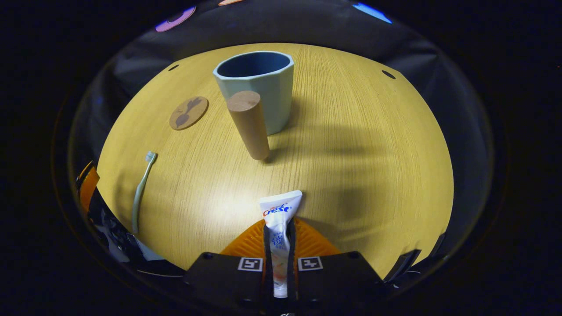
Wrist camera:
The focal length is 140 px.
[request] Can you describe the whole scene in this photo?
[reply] A wide-angle view looks down on a light wooden table with dark surroundings. On it are a pale blue-green cup, a tan wooden cylinder, a round brown coaster-like disc and a toothbrush. At the bottom, a gripper with orange fingers is at a tube of Crest toothpaste.
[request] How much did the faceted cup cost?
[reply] The photo can't tell us that.
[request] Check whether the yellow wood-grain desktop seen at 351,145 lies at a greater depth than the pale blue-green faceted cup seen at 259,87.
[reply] yes
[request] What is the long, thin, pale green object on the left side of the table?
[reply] It is a toothbrush.
